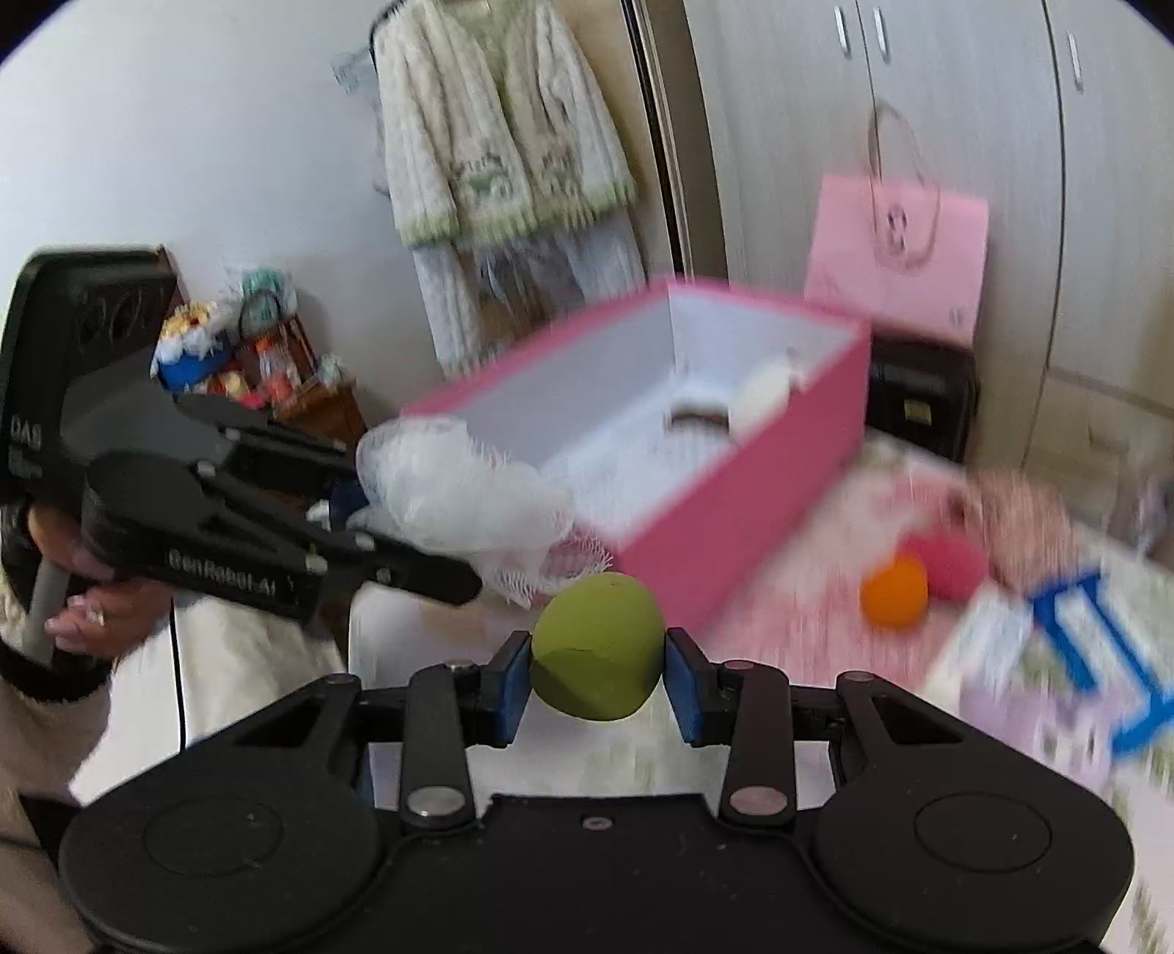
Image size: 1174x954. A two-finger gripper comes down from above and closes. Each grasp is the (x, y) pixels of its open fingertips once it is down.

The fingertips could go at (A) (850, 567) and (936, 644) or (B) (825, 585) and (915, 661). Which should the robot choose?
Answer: A

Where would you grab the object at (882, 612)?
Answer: [[831, 572], [955, 637]]

